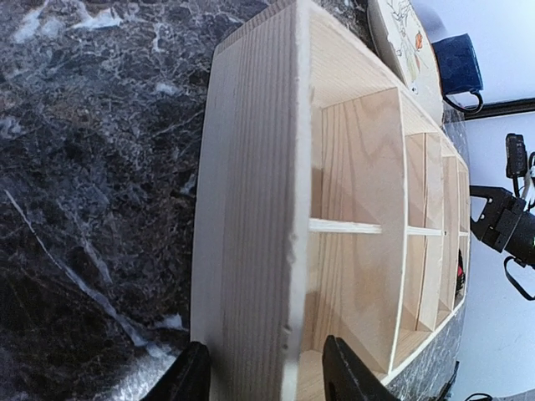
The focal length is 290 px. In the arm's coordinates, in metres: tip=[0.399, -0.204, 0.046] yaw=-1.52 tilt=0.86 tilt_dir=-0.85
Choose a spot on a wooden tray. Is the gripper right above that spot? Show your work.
Wooden tray: at (303, 202)
Spot straight below the gripper: (216, 329)
Offset right in the picture ~ -0.006 m (as if seen from straight overhead; perspective puts the point's pixel right of the landing spot)
Offset up in the picture ~ 0.052 m
Picture right, in the arm's axes = (cos(yaw), sin(yaw)) = (cos(-1.52), sin(-1.52)) = (0.051, -0.999)
Picture up, in the arm's axes = (-sin(yaw), cos(yaw)) = (0.999, 0.051)
Move = offset right * picture right + offset up * picture up = -0.006 * (0.051, -0.999) + 0.052 * (0.999, 0.051) = (0.052, 0.009) m
Target = tip + move = (0.399, -0.204) + (0.052, 0.009) = (0.451, -0.195) m
Length of the move = sqrt(0.052**2 + 0.009**2) = 0.053 m
Lined up (within 0.02 m)? 0.053 >= 0.02, so no
